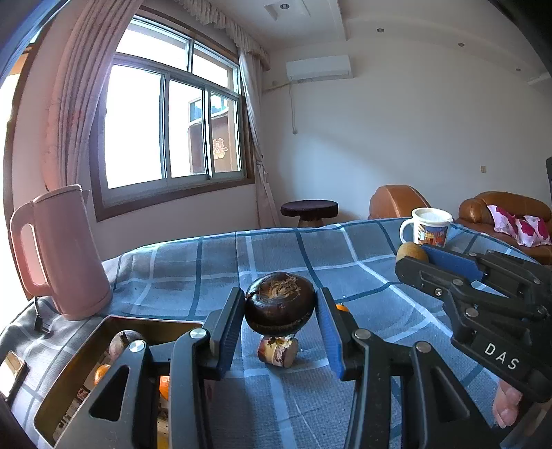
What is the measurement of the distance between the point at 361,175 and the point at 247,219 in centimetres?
142.4

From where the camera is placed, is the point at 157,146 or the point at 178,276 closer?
the point at 178,276

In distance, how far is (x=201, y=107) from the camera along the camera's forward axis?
5.264ft

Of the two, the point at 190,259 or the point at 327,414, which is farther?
the point at 190,259

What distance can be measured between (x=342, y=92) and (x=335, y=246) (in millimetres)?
2458

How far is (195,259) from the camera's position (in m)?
0.390

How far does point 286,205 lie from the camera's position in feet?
7.530

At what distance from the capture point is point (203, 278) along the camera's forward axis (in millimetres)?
360

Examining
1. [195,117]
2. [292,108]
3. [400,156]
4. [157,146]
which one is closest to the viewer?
[157,146]

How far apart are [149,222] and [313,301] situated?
1.325 metres

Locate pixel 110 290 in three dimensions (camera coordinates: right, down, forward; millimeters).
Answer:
(-332, 105, 315)

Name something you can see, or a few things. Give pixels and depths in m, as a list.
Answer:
- blue checked cloth [276,249]: 0.417 m

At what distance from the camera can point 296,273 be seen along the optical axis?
0.371 metres

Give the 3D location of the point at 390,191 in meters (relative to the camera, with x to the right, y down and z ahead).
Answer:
(0.791, -0.327, 1.325)

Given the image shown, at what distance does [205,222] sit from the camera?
5.533ft

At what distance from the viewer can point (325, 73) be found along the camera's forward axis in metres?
1.881

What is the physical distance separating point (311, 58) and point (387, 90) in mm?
1043

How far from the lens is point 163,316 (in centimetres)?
26.9
